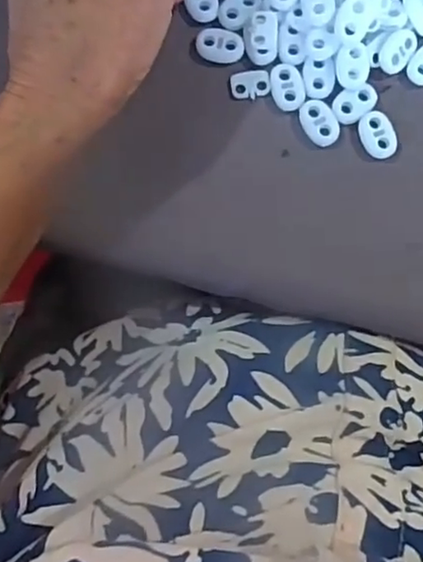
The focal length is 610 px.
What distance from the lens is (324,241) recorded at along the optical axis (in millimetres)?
277

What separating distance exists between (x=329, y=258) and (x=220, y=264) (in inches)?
1.97

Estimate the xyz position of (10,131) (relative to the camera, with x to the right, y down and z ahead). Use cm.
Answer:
(-7.6, -5.7, 23.5)

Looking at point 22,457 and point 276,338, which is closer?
point 276,338

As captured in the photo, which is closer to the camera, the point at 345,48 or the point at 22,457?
the point at 345,48

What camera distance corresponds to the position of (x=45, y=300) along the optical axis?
14.18 inches

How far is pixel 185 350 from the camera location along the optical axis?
0.290 m

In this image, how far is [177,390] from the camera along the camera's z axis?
271 millimetres

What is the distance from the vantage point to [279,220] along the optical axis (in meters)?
0.279

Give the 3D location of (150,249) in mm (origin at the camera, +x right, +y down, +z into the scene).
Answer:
(-27, -15, 279)

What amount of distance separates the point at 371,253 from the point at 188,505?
0.132m

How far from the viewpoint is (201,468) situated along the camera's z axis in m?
0.242

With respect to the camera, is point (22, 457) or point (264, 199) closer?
point (264, 199)

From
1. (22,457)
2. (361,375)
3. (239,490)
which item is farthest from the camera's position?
(22,457)

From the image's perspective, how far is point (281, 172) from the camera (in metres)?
0.278

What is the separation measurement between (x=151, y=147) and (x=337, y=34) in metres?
0.099

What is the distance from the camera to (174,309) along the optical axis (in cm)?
32.3

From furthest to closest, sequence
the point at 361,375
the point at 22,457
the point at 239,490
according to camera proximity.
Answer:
the point at 22,457
the point at 361,375
the point at 239,490

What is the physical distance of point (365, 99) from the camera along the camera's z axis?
0.895 feet

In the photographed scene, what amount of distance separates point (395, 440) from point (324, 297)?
6.9cm

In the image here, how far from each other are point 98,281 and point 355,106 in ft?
0.550

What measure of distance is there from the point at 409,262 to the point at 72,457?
0.169 meters

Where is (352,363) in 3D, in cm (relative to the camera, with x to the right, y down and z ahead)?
(6.2, 3.6, 26.6)
